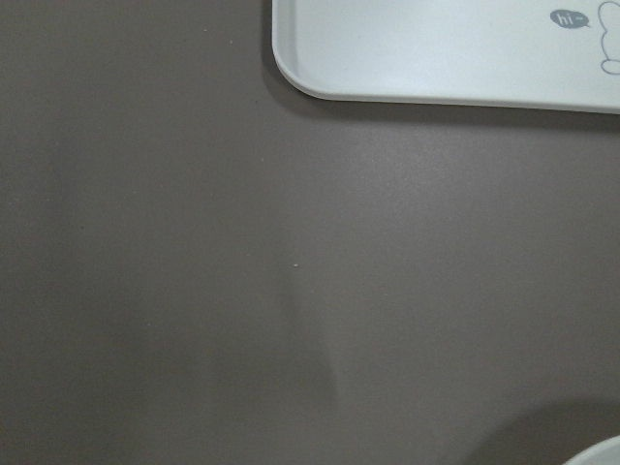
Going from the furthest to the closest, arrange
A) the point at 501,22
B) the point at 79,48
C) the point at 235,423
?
1. the point at 501,22
2. the point at 79,48
3. the point at 235,423

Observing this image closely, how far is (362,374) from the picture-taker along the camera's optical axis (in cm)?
21.8

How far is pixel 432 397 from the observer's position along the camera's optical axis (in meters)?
0.218

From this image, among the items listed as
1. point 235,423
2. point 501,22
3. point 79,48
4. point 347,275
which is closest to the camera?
point 235,423

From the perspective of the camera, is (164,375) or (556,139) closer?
(164,375)

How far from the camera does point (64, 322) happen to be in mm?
211

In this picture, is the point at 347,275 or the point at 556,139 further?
the point at 556,139

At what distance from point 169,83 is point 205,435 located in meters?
0.186

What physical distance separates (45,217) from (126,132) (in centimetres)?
6.0

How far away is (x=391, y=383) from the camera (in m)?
0.218

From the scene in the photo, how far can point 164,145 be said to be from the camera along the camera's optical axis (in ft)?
0.796

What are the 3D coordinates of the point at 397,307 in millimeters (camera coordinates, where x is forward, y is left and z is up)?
(229, -44, -37)

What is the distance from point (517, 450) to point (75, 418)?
205 millimetres

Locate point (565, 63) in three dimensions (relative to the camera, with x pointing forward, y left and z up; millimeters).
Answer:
(285, -161, 109)

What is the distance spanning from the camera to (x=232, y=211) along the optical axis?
0.773 feet

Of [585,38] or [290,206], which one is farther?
[585,38]

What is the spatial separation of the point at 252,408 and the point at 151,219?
0.347 ft

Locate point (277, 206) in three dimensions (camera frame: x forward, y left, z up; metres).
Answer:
(0.239, 0.017, 0.015)

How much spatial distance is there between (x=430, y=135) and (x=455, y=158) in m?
0.020

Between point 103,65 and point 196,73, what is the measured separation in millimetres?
52

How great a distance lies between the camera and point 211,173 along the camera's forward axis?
0.241 metres

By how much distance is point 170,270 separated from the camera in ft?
0.732

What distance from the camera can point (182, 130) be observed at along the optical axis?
247 mm
